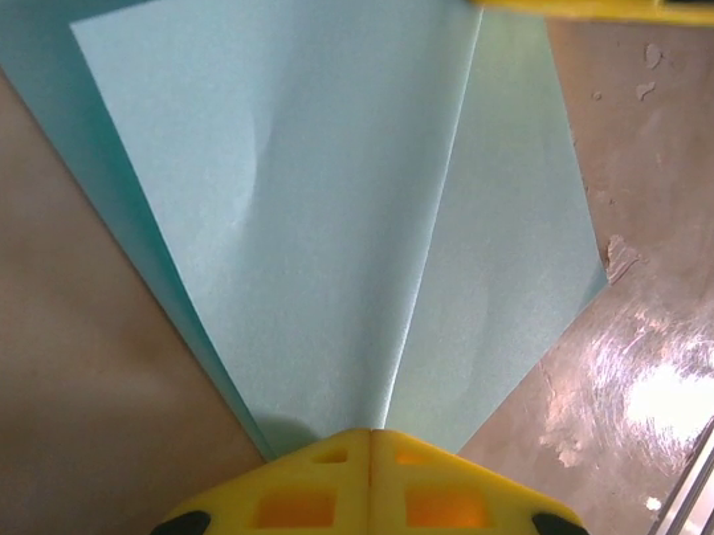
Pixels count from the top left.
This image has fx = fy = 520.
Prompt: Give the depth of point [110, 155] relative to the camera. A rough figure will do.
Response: 7 cm

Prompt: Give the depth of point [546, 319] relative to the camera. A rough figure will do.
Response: 13 cm

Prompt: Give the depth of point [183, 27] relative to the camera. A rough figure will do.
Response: 7 cm

